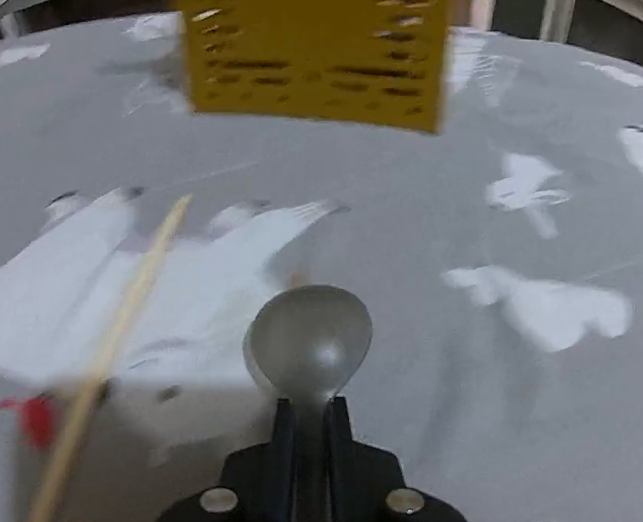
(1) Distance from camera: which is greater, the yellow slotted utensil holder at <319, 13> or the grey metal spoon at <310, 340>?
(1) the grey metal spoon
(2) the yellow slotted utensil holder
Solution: 2
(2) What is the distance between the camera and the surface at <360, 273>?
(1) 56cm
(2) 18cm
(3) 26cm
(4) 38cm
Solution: 2
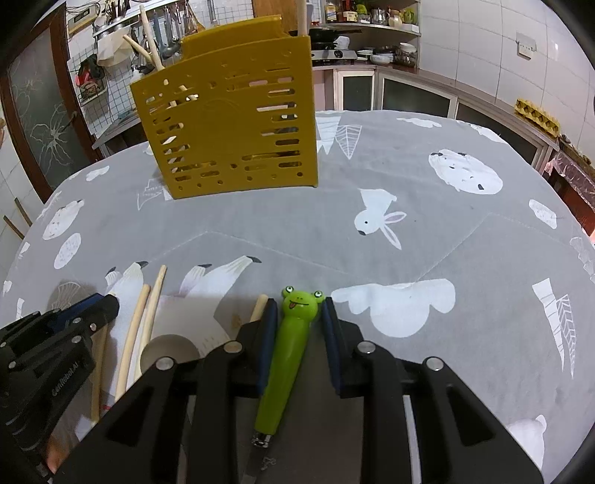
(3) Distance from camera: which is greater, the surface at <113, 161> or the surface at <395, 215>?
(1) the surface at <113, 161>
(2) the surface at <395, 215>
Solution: 1
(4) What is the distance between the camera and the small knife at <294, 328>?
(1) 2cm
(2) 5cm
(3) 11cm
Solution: 3
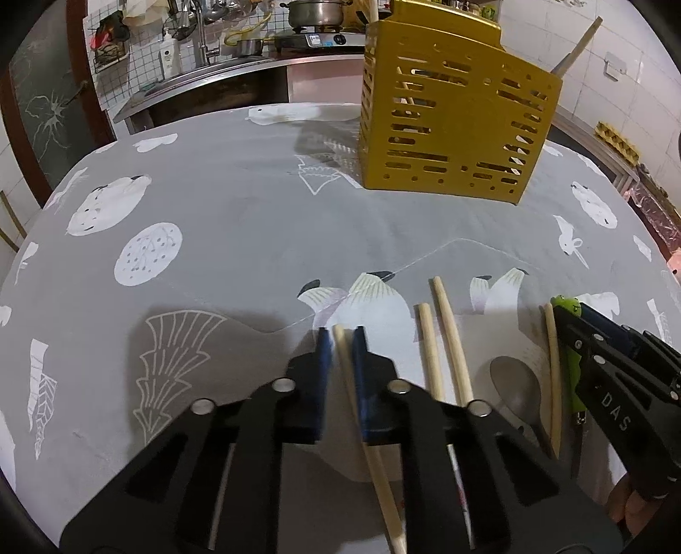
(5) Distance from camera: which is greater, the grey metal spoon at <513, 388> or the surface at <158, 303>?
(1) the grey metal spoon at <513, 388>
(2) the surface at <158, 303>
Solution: 2
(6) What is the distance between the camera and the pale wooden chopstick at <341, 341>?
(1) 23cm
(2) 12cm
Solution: 2
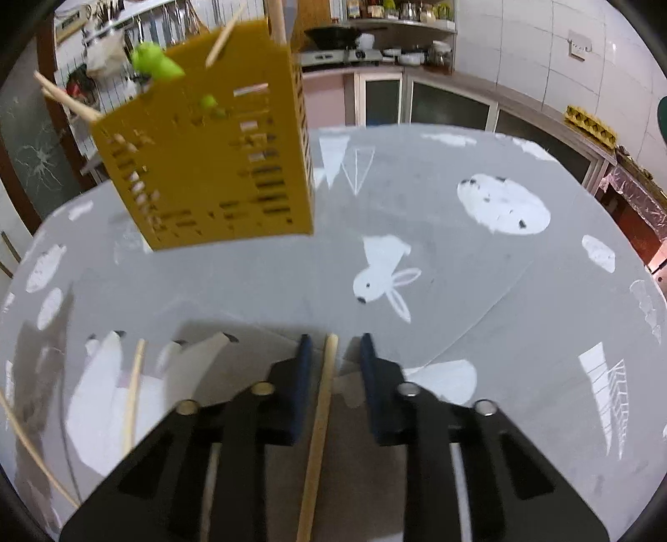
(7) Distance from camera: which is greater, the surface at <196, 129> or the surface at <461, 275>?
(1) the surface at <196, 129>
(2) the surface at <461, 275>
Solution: 2
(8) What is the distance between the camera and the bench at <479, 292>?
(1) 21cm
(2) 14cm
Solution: 2
